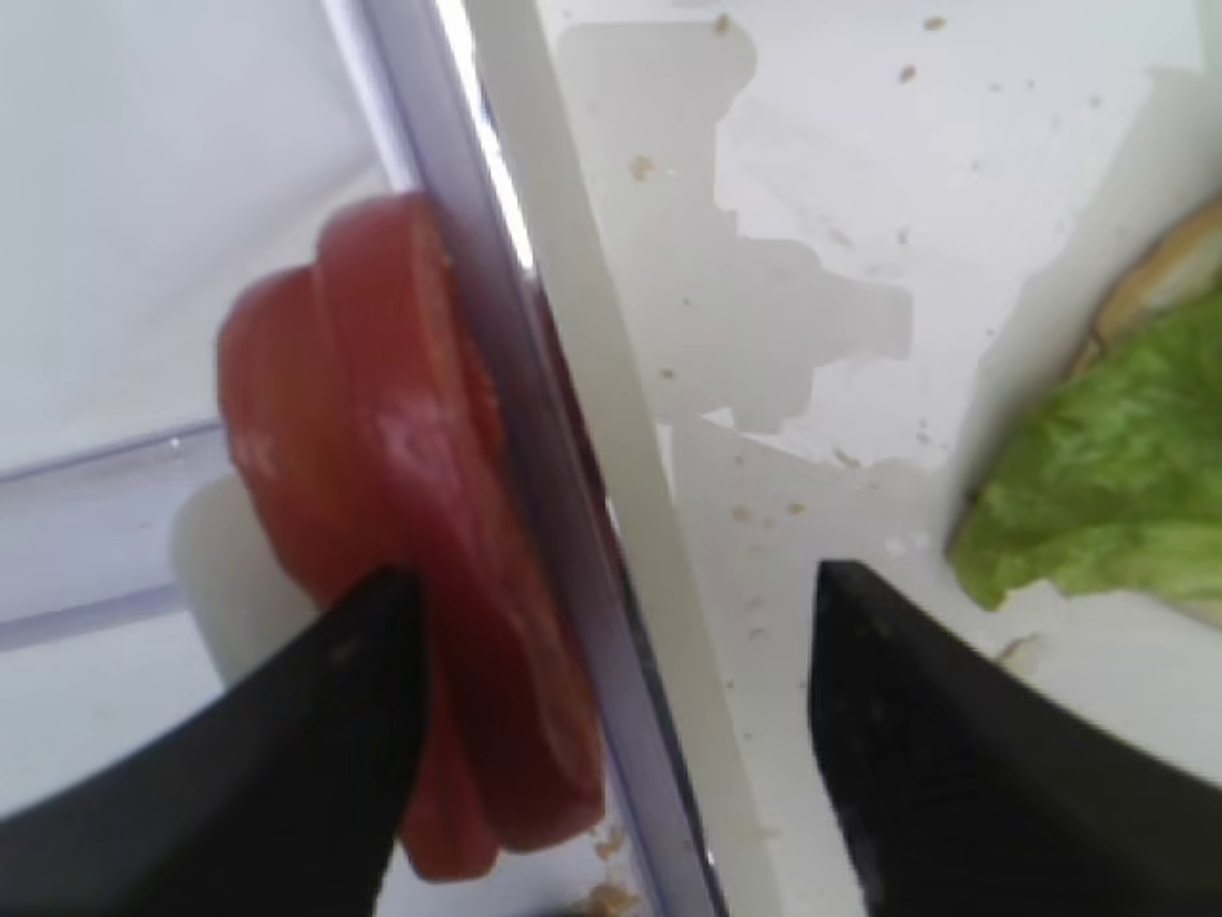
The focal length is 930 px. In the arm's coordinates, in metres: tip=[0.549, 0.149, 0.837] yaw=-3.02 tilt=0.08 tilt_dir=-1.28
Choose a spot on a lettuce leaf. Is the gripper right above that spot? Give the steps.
Lettuce leaf: at (1100, 497)
Spot straight below the gripper: (619, 482)
Offset right in the image ~ 0.076 m
Offset up in the image ~ 0.006 m
Image right, in the arm's axes = (cos(yaw), sin(yaw)) = (cos(-3.02), sin(-3.02)) = (-0.993, -0.121)
Image up, in the arm's axes = (-sin(yaw), cos(yaw)) = (0.121, -0.993)
Move = offset right * image right + offset up * image up = 0.076 * (-0.993, -0.121) + 0.006 * (0.121, -0.993) = (-0.075, -0.015) m
Target = tip + move = (0.549, 0.149) + (-0.075, -0.015) = (0.474, 0.134) m
Length of the move = sqrt((-0.075)**2 + (-0.015)**2) = 0.076 m
Lined up (within 0.02 m)? 0.076 >= 0.02, so no
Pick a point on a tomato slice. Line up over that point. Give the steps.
Tomato slice: at (358, 400)
Spot straight below the gripper: (619, 482)
Offset right in the image ~ -0.030 m
Offset up in the image ~ 0.033 m
Image right, in the arm's axes = (cos(yaw), sin(yaw)) = (cos(-3.02), sin(-3.02)) = (-0.993, -0.121)
Image up, in the arm's axes = (-sin(yaw), cos(yaw)) = (0.121, -0.993)
Move = offset right * image right + offset up * image up = -0.030 * (-0.993, -0.121) + 0.033 * (0.121, -0.993) = (0.034, -0.029) m
Target = tip + move = (0.549, 0.149) + (0.034, -0.029) = (0.583, 0.120) m
Length of the move = sqrt(0.034**2 + (-0.029)**2) = 0.045 m
Lined up before the move (within 0.02 m)? 0.045 >= 0.02, so no
